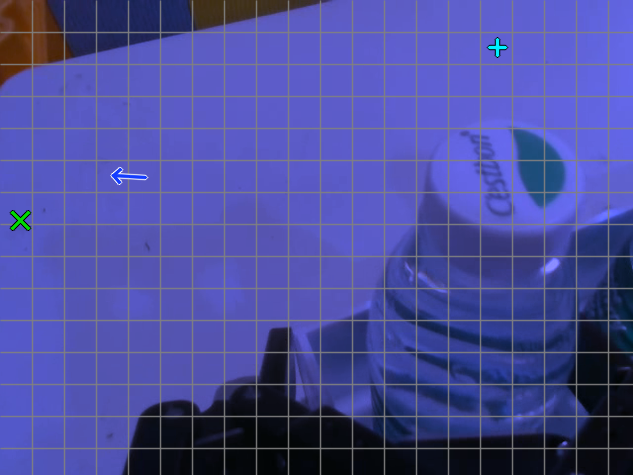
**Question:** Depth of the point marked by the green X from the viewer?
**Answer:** 367 millimeters

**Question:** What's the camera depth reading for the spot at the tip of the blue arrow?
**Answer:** 384 millimeters

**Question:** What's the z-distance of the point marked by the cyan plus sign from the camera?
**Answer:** 435 millimeters

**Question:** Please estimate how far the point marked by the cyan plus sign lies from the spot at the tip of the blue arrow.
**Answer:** 282 millimeters

